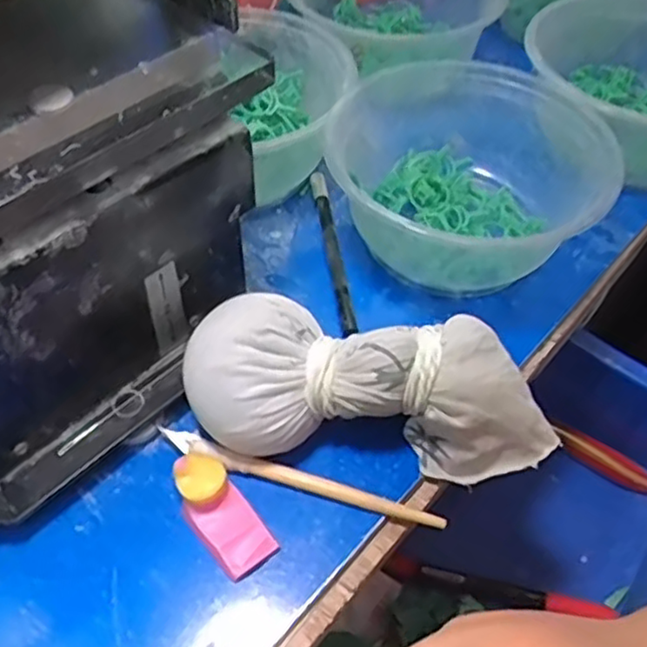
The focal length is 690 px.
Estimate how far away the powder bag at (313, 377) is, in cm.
27.6
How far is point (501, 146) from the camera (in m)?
0.309
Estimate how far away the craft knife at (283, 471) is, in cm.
27.2
